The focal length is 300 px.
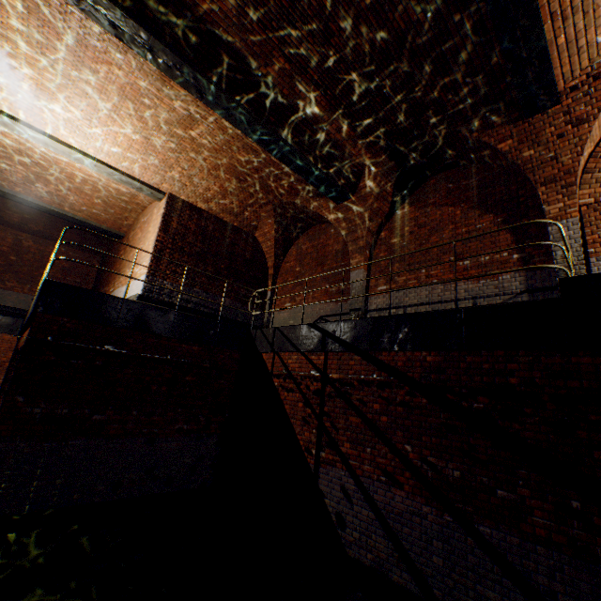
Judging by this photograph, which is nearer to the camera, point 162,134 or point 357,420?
point 357,420

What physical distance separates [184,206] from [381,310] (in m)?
7.74

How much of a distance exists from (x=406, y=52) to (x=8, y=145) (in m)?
11.8

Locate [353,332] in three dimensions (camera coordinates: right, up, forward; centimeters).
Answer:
(113, -69, 640)

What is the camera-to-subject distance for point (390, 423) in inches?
211

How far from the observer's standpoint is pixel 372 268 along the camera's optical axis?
945 cm

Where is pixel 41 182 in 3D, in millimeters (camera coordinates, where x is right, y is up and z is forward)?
(-9605, 4375, 11156)

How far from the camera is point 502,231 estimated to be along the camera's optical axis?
276 inches

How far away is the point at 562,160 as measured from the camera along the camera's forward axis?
6.13 metres

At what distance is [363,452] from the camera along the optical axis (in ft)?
18.3

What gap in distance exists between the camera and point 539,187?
21.1ft

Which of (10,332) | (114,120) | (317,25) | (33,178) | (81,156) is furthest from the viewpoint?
(10,332)

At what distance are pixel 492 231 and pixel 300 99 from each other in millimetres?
4963

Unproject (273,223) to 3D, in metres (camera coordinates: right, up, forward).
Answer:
(-1.05, 3.00, 11.80)

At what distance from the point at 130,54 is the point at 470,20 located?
20.8 ft

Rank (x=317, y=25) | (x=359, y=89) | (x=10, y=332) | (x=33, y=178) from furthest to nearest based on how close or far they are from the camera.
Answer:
(x=10, y=332) → (x=33, y=178) → (x=359, y=89) → (x=317, y=25)

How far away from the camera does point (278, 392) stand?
767cm

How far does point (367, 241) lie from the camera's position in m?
9.61

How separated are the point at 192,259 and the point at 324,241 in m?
4.87

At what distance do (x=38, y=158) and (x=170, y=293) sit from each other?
6.23m

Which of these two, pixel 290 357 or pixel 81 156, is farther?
pixel 81 156

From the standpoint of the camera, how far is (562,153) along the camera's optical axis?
20.1 feet

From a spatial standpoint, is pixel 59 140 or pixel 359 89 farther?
pixel 59 140
